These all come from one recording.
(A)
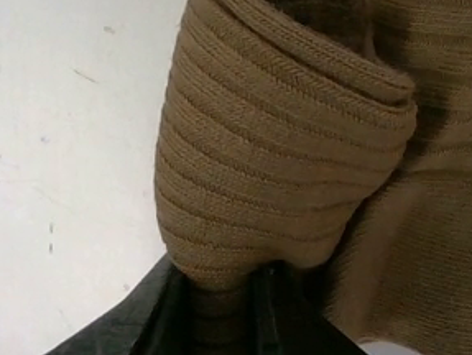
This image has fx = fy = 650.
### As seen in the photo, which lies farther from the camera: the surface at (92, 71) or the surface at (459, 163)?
The surface at (92, 71), by depth.

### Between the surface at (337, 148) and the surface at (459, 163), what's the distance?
Looks like 28 mm.

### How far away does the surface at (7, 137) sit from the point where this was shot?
Approximately 186 mm.

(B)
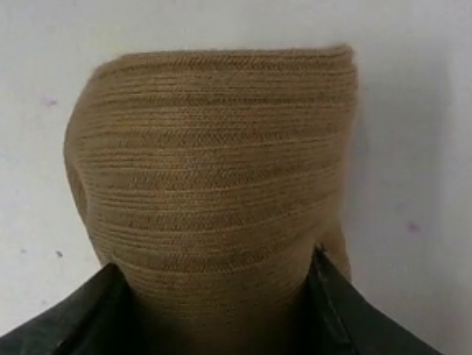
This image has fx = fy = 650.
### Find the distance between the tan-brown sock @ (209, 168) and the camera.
102 mm from the camera.

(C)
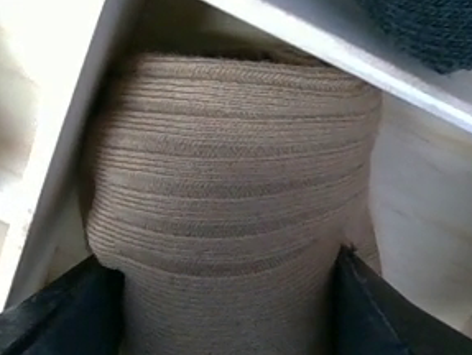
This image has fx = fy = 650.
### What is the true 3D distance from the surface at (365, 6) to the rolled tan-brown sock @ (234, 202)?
Best guess: 40 mm.

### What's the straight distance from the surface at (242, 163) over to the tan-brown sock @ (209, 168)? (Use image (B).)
The distance is about 5 mm.

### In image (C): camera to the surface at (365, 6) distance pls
Roughly 88 mm from the viewpoint.

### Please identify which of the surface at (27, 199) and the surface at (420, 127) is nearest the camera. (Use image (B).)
The surface at (420, 127).

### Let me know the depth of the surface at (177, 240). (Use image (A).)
121 mm, roughly.

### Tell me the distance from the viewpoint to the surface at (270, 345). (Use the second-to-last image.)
Around 115 mm.

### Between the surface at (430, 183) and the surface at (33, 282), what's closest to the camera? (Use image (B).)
The surface at (430, 183) sits closer.

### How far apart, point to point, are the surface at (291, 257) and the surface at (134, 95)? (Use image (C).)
Close to 40 mm.

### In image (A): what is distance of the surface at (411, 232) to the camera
Approximately 130 mm.

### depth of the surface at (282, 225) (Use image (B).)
Depth: 109 mm.

